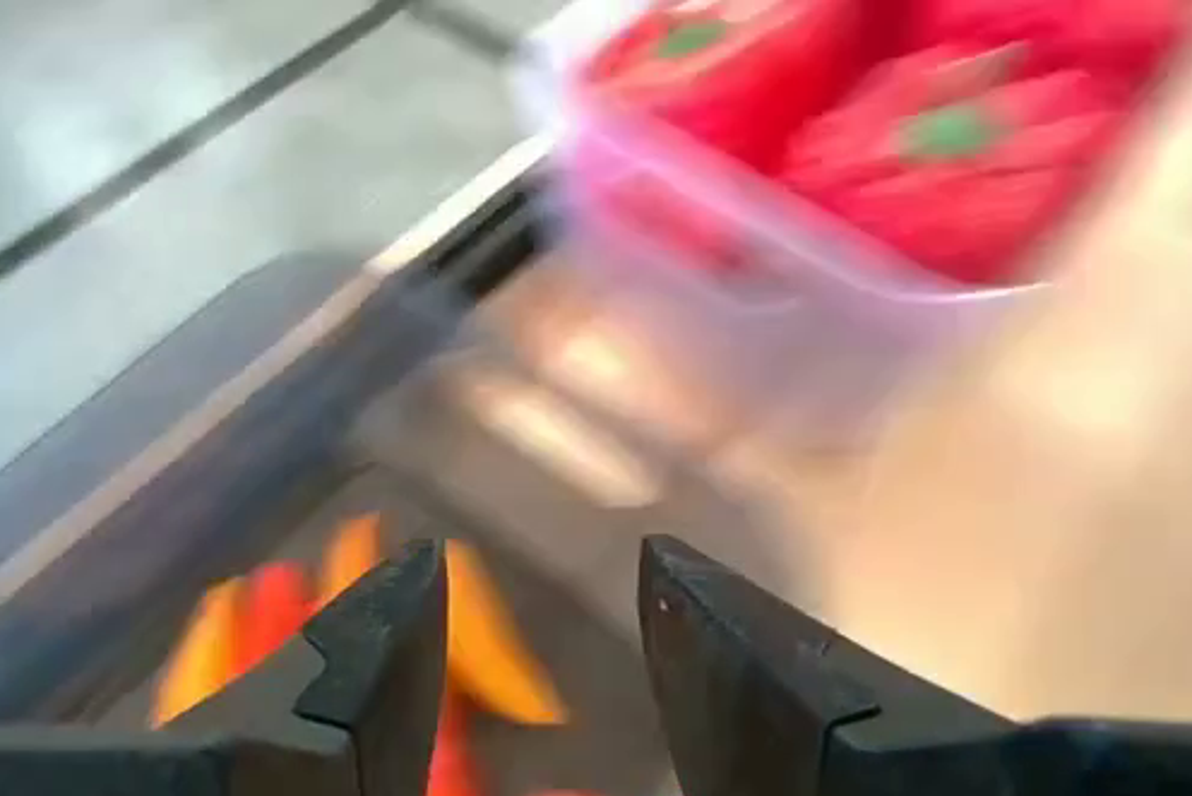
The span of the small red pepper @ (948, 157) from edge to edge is 55 mm.
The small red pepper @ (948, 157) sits 177 mm from the camera.
